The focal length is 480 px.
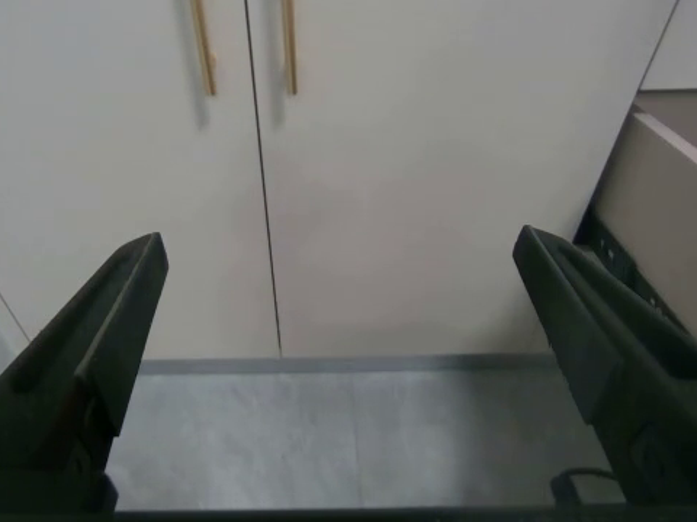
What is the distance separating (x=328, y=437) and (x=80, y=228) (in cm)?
53.0

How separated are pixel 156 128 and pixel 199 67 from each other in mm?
87

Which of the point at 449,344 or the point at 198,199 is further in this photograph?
the point at 449,344

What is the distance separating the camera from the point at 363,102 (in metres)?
0.510

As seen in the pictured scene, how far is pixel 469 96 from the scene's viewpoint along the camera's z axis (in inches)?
20.37

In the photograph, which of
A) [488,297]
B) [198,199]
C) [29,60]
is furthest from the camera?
[488,297]

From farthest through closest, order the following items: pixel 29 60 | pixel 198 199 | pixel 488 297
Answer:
pixel 488 297 > pixel 198 199 > pixel 29 60

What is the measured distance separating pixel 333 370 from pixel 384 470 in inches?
8.16

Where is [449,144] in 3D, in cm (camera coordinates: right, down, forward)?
(11.6, -13.5, 55.3)

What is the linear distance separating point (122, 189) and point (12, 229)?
165 mm

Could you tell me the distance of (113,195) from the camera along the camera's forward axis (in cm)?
54.8

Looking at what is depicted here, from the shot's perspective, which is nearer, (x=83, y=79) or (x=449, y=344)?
(x=83, y=79)

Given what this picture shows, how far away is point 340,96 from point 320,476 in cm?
59.8

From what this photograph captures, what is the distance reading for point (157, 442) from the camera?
31.08 inches

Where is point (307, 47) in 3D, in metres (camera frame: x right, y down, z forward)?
(-0.041, -0.213, 0.465)

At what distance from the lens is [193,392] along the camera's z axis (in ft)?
2.845

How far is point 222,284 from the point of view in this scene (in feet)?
2.191

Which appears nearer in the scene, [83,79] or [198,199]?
[83,79]

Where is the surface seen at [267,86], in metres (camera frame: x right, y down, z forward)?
(-0.084, -0.184, 0.486)

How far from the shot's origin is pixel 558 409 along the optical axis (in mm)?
879

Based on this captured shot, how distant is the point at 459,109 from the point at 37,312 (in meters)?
0.650

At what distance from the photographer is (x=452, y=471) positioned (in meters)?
0.787

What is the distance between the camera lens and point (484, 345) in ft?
2.665
